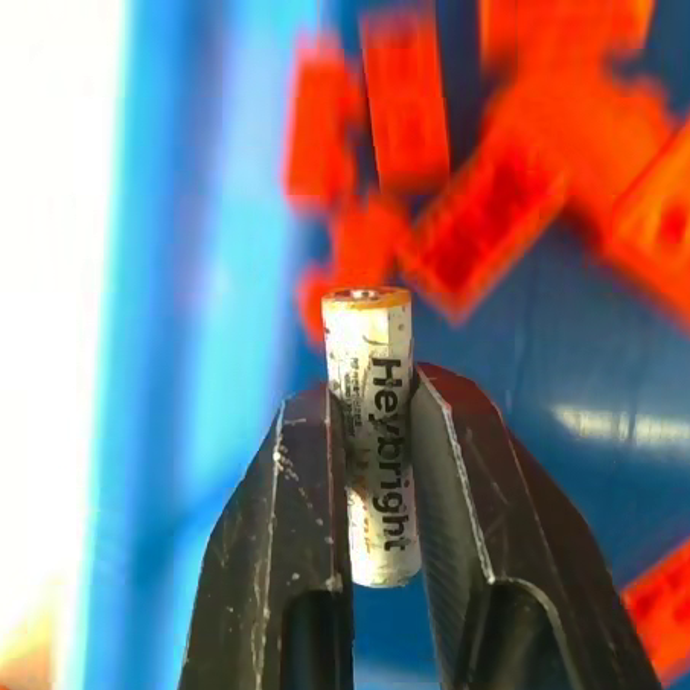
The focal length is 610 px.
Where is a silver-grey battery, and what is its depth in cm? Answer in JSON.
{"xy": [366, 320], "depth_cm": 8.8}
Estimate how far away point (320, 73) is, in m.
0.12
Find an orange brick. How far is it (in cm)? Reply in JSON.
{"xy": [399, 38], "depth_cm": 11.8}
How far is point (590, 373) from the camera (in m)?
0.13
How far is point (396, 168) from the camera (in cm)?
11.9
